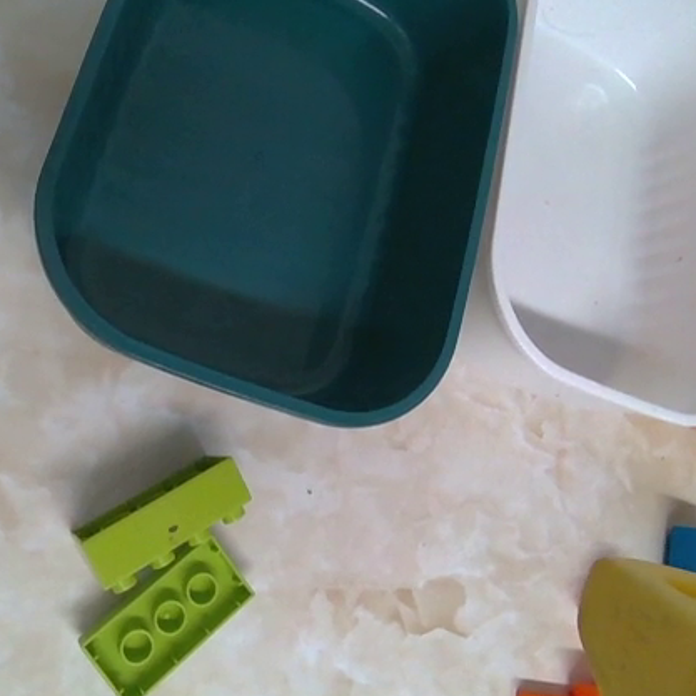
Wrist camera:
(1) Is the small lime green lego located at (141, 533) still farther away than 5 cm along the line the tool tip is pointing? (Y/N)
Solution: Y
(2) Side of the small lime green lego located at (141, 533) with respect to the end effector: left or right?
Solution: left
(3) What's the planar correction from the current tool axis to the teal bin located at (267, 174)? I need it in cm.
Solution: right: 0.5, up: 0.9
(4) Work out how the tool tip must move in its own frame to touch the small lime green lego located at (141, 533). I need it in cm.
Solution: left: 4.1, down: 9.2, forward: 11.3
